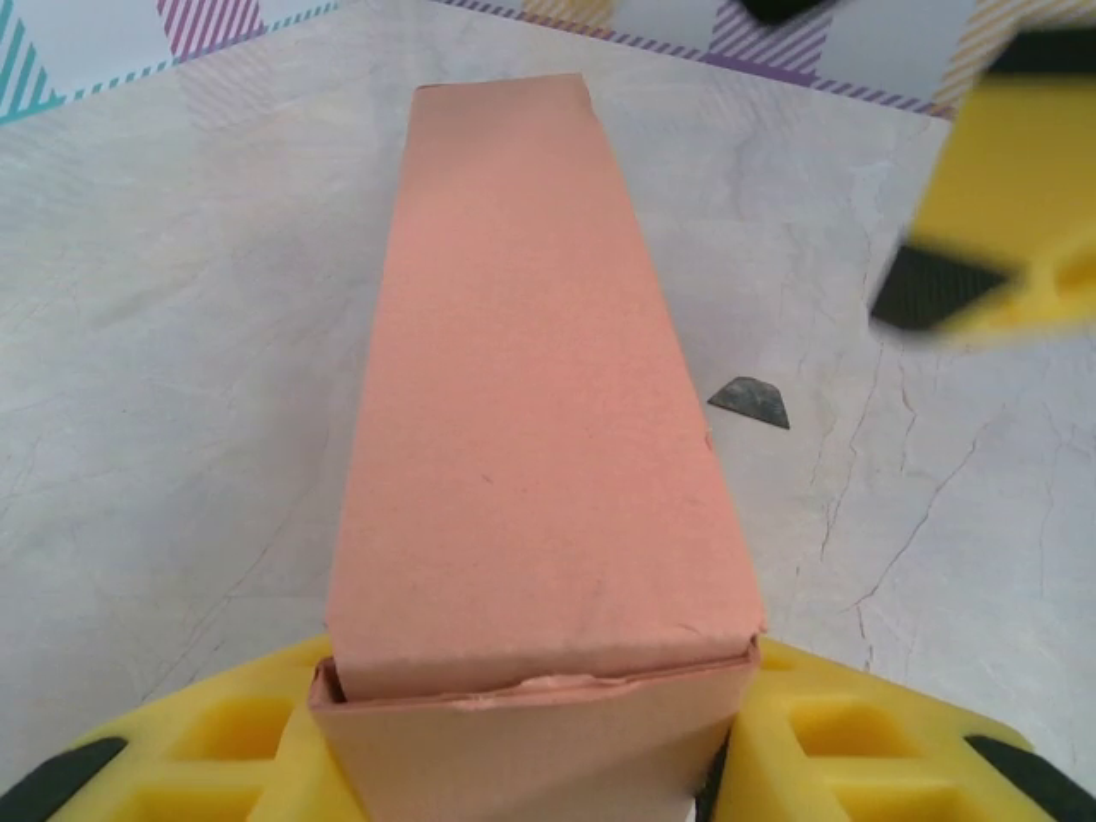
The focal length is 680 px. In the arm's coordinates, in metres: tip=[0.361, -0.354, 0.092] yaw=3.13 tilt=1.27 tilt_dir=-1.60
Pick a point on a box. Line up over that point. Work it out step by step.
Box: at (531, 428)
Spot straight below the gripper: (544, 667)
Gap right in the image ≈ -0.003 m
Gap up in the image ≈ 0.011 m
Image right, in the arm's axes = (cos(yaw), sin(yaw)) = (cos(3.13), sin(3.13)) = (-1.000, 0.012)
Image up, in the arm's axes = (-sin(yaw), cos(yaw)) = (-0.012, -1.000)
Move = gap right × image right + gap up × image up = -0.003 × (-1.000, 0.012) + 0.011 × (-0.012, -1.000) = (0.003, -0.011) m
Target = tip + move = (0.361, -0.354) + (0.003, -0.011) = (0.364, -0.365) m
Distance to move = √(0.003² + (-0.011)²) = 0.011 m
Already lined up (within 0.02 m)? 0.011 < 0.02, so yes
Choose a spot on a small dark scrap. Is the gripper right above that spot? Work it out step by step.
Small dark scrap: at (749, 405)
Spot straight below the gripper: (544, 667)
Gap right in the image ≈ 0.078 m
Gap up in the image ≈ 0.132 m
Image right, in the arm's axes = (cos(yaw), sin(yaw)) = (cos(3.13), sin(3.13)) = (-1.000, 0.012)
Image up, in the arm's axes = (-sin(yaw), cos(yaw)) = (-0.012, -1.000)
Move = gap right × image right + gap up × image up = 0.078 × (-1.000, 0.012) + 0.132 × (-0.012, -1.000) = (-0.080, -0.131) m
Target = tip + move = (0.361, -0.354) + (-0.080, -0.131) = (0.281, -0.485) m
Distance to move = √((-0.080)² + (-0.131)²) = 0.153 m
Lined up (within 0.02 m)? 0.153 ≥ 0.02, so no
